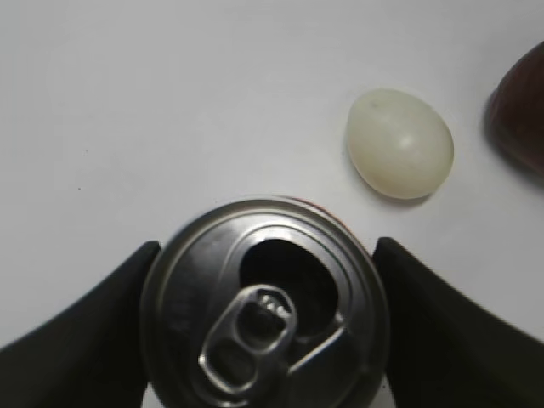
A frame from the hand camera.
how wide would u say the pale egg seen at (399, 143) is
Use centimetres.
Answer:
4.6 cm
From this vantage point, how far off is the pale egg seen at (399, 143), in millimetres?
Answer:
172 mm
